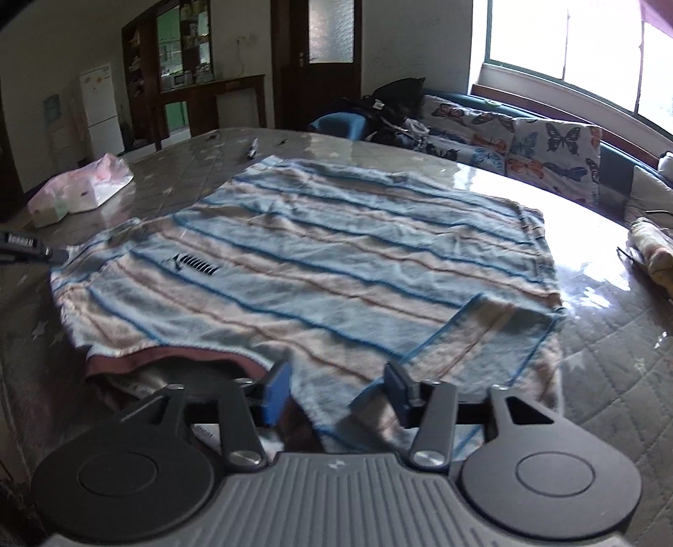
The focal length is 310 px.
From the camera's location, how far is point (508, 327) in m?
0.199

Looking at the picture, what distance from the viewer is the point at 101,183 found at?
15.63 inches

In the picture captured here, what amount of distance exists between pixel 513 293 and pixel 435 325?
8.7cm

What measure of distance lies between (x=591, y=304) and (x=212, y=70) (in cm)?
358.6

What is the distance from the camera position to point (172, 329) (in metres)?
0.202

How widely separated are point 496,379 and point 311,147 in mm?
540

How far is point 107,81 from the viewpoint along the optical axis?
2661mm

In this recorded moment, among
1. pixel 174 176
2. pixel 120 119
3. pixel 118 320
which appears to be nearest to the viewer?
pixel 118 320

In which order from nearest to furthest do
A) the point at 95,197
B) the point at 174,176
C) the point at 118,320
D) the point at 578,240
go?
the point at 118,320 < the point at 578,240 < the point at 95,197 < the point at 174,176

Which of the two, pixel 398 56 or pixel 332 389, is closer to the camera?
pixel 332 389

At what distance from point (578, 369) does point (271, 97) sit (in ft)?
9.834

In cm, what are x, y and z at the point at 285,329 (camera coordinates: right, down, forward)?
(-3.5, 2.6, 21.1)

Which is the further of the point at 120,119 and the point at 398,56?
the point at 120,119

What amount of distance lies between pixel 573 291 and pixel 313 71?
9.353ft

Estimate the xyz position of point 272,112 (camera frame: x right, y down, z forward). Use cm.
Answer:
(-59.2, -165.6, 250.8)

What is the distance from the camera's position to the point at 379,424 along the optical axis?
15.6 centimetres

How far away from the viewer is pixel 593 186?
4.139 feet

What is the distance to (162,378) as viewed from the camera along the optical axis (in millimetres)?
167

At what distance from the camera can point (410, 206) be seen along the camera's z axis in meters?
0.364

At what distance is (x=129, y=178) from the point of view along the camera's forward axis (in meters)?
0.471

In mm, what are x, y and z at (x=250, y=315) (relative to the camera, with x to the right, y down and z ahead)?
(-63, 18, 223)

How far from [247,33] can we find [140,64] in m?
2.490

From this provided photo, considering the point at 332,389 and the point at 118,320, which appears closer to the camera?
the point at 332,389
